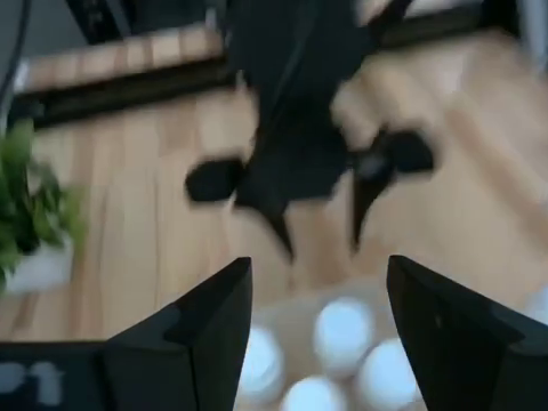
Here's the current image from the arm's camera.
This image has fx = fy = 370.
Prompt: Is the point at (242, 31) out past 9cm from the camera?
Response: yes

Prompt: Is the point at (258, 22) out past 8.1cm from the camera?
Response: yes

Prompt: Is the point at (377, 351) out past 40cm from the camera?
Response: no

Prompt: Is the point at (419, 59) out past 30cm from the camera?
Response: yes

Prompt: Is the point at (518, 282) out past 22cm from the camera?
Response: yes

